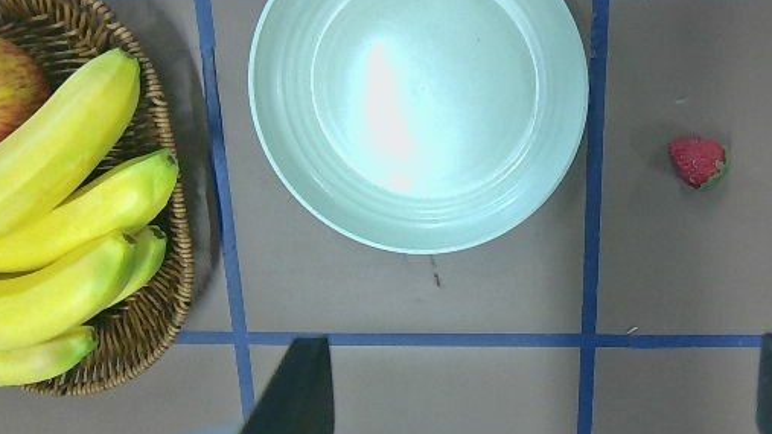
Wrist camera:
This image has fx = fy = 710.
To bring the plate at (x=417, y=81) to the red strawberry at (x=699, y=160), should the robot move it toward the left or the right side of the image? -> Right
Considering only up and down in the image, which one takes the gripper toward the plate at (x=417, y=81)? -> Up
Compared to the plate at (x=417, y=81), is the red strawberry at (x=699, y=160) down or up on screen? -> Down
